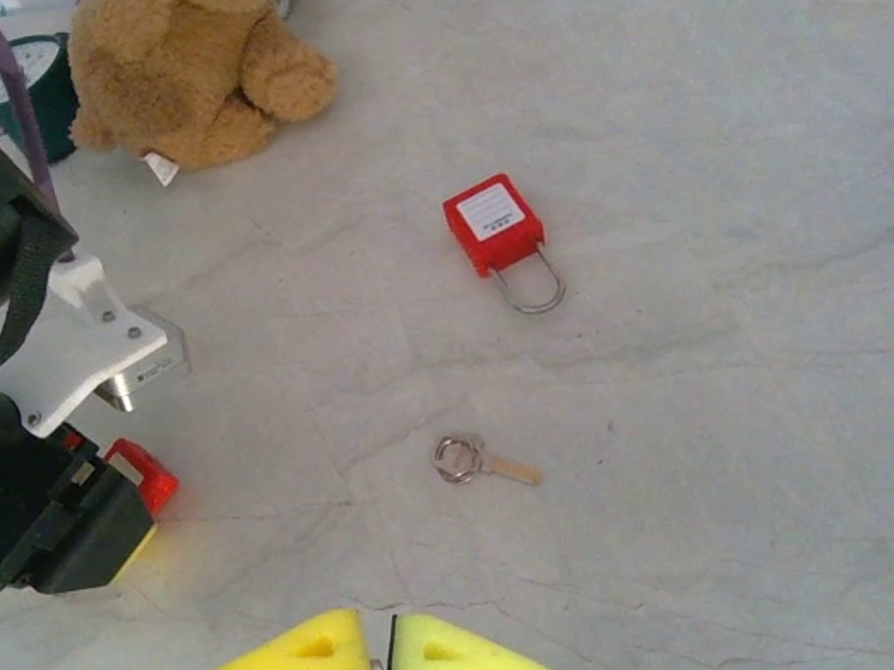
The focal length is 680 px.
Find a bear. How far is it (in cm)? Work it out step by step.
Location: (190, 62)
Opposite edges: (72, 77), (336, 77)
Apparent span = 336 - 72 = 264 px
Actual span ≈ 16.2 cm
Depth = focal length · actual span / apparent span = 680 · 16.2 / 264 = 41.7 cm
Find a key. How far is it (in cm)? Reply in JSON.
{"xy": [488, 465], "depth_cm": 31.8}
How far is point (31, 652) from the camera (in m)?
0.348
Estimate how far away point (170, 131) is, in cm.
43.2
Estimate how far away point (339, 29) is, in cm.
49.5
